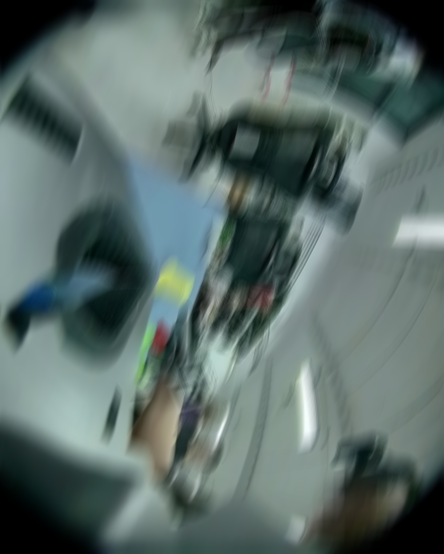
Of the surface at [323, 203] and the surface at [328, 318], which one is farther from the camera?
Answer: The surface at [323, 203].
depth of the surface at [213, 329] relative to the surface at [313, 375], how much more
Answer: 4.6 ft.
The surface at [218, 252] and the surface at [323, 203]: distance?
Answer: 21.2 ft.
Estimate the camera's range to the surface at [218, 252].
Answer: 1.6 ft.
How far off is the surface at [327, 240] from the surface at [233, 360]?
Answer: 22.0 ft.
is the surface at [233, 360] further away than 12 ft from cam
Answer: Yep.
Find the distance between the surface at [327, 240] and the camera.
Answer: 16.3 ft.
